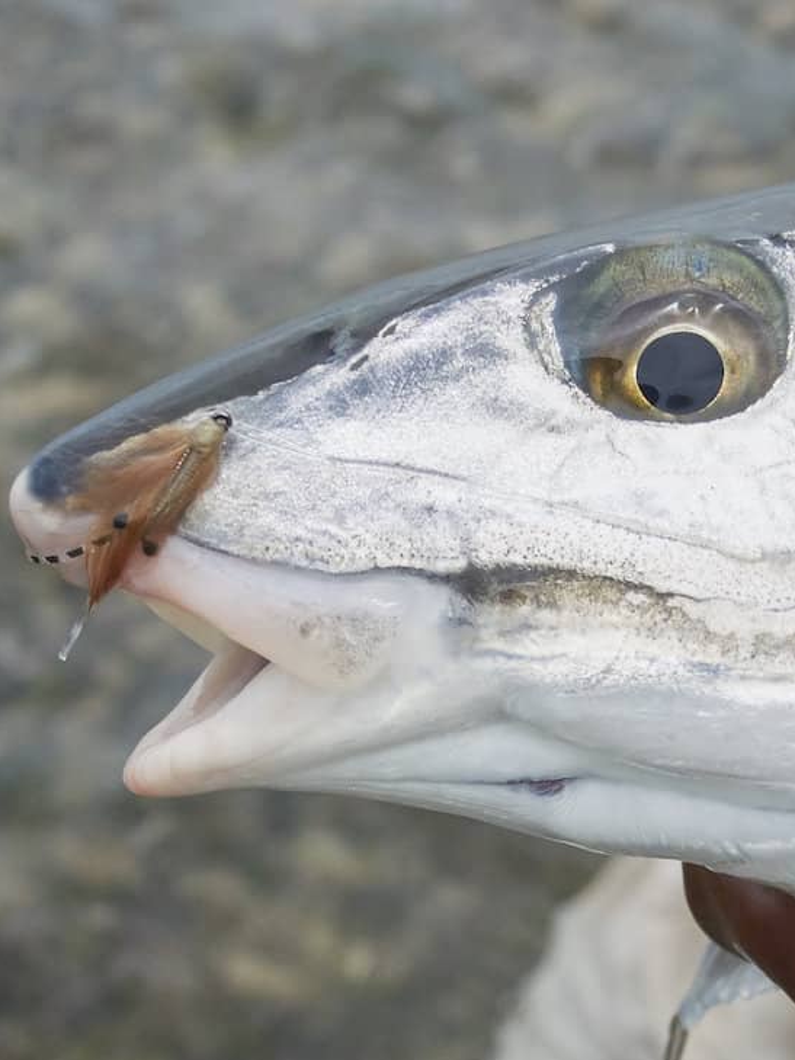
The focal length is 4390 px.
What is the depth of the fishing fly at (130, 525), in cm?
48.8
